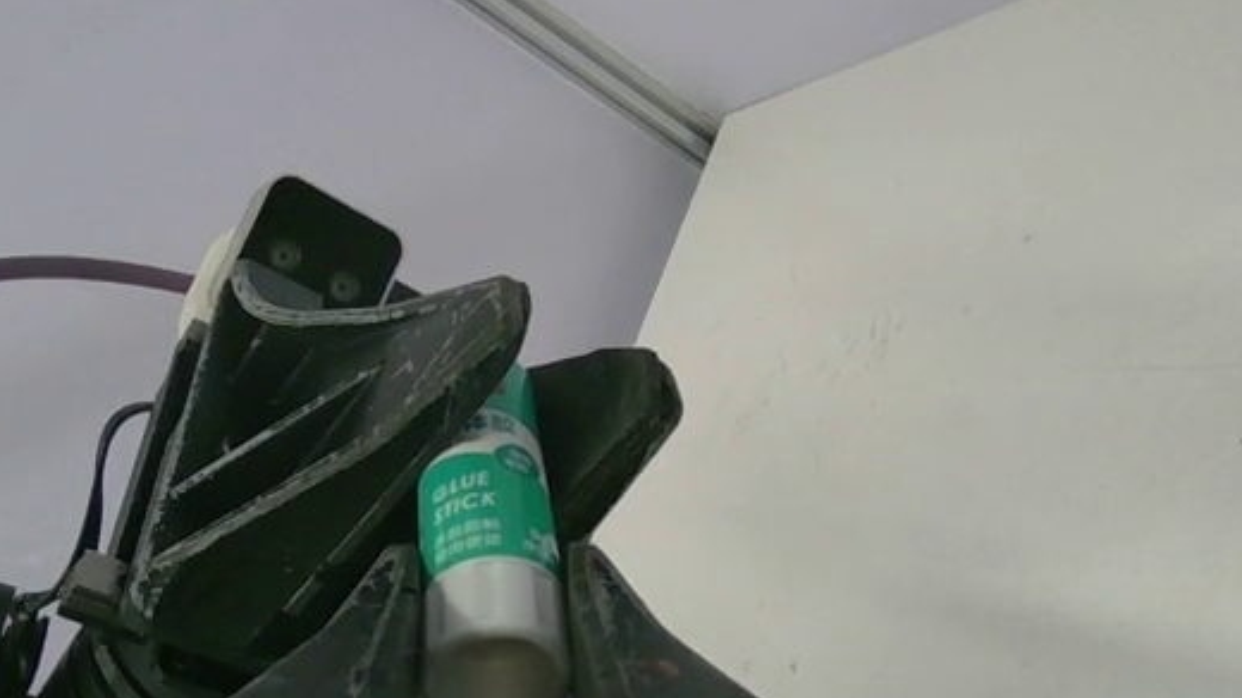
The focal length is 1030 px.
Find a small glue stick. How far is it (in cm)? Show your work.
Pixel: (490, 529)
Edge pixels: (421, 553), (556, 542)
Apparent span = sqrt((556 - 421)**2 + (553 - 542)**2) = 135 px
Actual span ~ 1.9 cm
Depth = focal length * actual span / apparent span = 1030 * 1.9 / 135 = 14.5 cm
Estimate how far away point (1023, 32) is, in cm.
61.5
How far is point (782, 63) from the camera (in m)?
0.786
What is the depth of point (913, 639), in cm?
49.9
